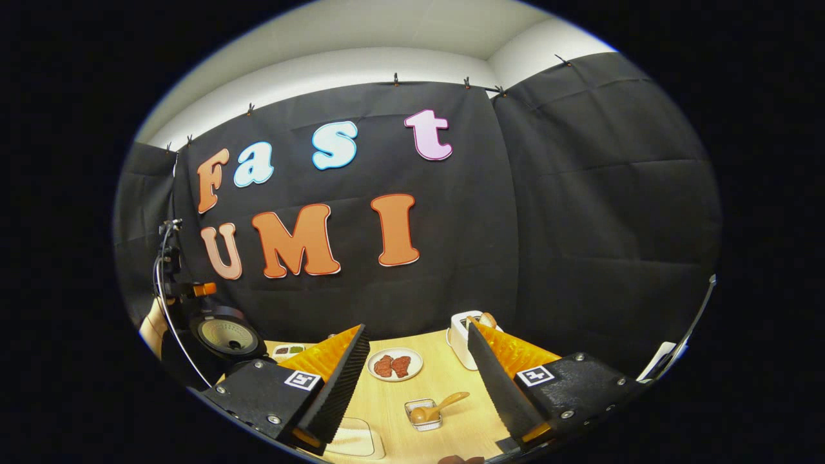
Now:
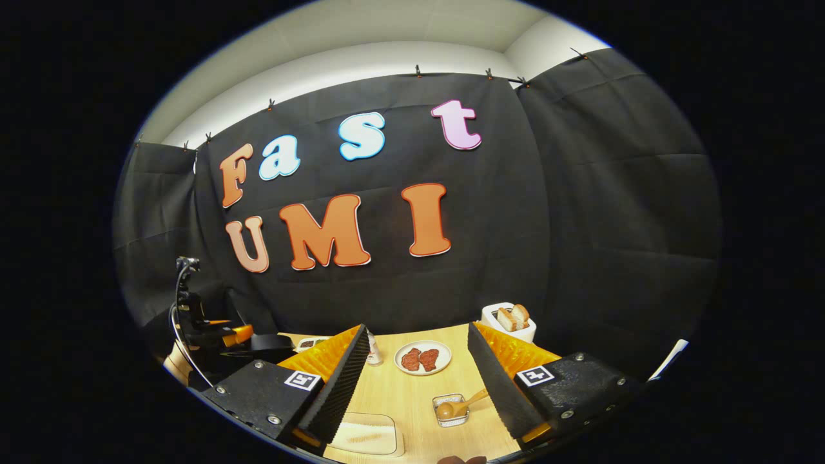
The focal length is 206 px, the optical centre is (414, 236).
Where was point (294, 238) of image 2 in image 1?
[266, 246]
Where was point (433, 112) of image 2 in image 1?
[406, 122]
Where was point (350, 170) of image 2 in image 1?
[321, 179]
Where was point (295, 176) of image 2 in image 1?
[268, 184]
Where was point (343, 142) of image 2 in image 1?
[316, 150]
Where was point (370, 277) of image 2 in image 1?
[340, 286]
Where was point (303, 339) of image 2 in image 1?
[278, 346]
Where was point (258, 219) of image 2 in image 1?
[231, 226]
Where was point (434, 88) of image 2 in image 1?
[409, 98]
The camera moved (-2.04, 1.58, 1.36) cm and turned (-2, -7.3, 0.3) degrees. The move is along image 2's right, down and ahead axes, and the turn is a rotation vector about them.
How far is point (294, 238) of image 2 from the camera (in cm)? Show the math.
Match in image 1: (266, 246)
Lens distortion: too large to triangulate
Depth ≈ 76.2 cm
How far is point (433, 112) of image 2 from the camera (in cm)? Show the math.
Match in image 1: (406, 122)
Lens distortion: too large to triangulate
Depth ≈ 72.0 cm
